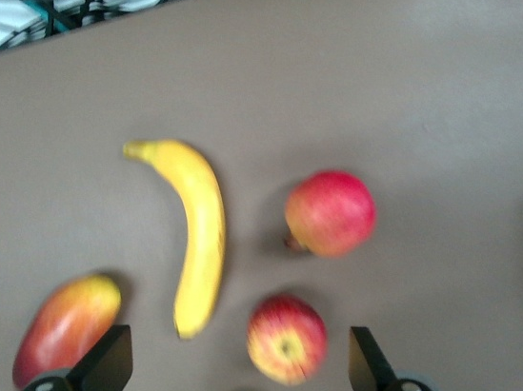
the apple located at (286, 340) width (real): 7.1 centimeters
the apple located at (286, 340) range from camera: 30.7 centimeters
